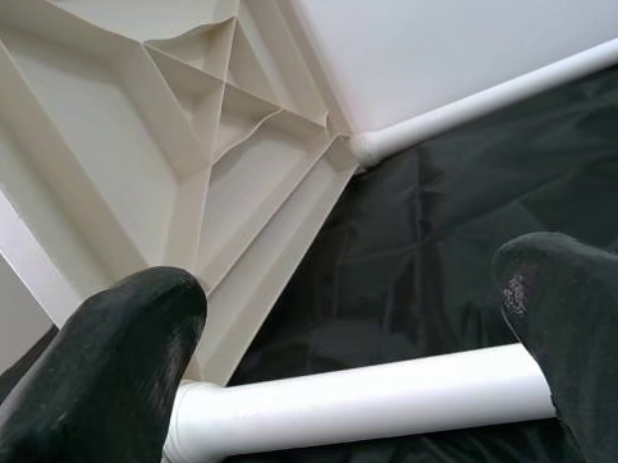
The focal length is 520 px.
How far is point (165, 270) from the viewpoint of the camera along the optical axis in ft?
0.307

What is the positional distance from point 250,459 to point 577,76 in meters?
0.509

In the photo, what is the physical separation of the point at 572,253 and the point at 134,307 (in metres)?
0.069

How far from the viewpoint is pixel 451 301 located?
1.064 feet

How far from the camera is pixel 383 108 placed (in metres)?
0.677

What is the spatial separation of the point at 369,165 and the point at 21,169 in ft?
1.577

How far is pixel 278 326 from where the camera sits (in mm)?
396

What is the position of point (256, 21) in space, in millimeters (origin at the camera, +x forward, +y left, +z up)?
(564, 59, 233)

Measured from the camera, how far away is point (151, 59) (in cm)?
33.8

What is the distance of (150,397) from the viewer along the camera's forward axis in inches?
3.01

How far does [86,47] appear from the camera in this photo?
30.9 cm

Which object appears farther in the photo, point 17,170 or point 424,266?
point 424,266

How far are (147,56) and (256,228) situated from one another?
16.1 cm

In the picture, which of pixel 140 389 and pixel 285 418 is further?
pixel 285 418

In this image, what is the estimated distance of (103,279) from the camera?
0.284 meters

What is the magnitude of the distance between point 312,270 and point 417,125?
0.275m

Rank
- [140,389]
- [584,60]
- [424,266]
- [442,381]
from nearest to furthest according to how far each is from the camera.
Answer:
1. [140,389]
2. [442,381]
3. [424,266]
4. [584,60]

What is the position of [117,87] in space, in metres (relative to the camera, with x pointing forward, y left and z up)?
(0.330, 0.125, 0.094)

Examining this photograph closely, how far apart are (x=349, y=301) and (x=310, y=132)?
0.262 m

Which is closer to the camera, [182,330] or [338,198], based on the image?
[182,330]

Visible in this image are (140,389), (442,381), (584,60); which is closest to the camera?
(140,389)

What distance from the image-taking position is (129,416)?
7.0cm

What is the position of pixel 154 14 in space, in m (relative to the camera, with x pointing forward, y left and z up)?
(0.379, 0.117, 0.163)
